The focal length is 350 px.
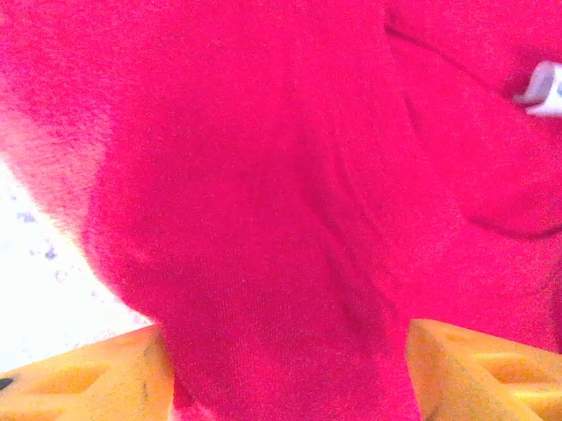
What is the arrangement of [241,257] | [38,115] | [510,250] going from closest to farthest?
[38,115], [241,257], [510,250]

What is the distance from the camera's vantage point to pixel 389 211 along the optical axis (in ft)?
0.337

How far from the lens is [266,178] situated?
95 mm

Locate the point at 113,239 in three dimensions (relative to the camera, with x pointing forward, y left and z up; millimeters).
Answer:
(85, 43, -7)

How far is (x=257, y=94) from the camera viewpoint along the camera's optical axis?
0.290ft

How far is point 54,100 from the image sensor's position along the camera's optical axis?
0.250 ft

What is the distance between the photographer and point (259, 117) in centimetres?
9.0

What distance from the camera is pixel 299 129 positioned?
0.306ft

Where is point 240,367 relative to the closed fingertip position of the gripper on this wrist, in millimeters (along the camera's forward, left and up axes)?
(3, 14, -9)

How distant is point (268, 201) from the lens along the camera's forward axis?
97 mm

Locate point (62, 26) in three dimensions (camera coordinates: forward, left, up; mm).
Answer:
(74, 48, 40)

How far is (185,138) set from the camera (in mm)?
87

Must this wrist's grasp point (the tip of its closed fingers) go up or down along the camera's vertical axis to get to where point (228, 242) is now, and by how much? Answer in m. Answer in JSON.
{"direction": "up", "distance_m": 0.026}

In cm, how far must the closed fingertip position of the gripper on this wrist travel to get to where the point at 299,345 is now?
1.2

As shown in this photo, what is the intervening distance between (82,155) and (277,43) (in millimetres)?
55

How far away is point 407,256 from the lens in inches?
4.19

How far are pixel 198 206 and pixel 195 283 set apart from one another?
21mm

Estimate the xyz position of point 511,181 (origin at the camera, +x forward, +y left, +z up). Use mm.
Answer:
(113, -75, 10)

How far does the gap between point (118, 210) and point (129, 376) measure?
0.038 m

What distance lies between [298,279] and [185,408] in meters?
0.048

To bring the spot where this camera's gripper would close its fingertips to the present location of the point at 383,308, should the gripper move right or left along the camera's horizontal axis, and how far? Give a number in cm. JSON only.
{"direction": "right", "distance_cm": 3.0}

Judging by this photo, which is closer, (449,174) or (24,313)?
(24,313)

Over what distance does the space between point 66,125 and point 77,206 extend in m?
0.019

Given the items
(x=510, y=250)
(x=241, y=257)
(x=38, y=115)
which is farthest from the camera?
(x=510, y=250)

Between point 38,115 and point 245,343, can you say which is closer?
point 38,115

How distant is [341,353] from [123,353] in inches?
2.49

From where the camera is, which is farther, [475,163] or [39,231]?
[475,163]
